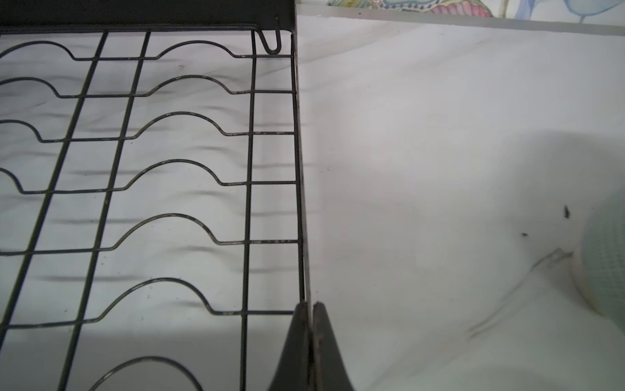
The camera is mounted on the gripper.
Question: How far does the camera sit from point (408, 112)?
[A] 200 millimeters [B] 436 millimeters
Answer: [A] 200 millimeters

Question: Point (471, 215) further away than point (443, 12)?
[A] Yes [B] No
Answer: [B] No

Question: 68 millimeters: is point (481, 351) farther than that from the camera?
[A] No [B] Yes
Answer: [B] Yes

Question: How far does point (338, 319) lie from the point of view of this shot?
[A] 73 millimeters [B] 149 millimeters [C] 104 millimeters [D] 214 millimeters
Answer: [B] 149 millimeters

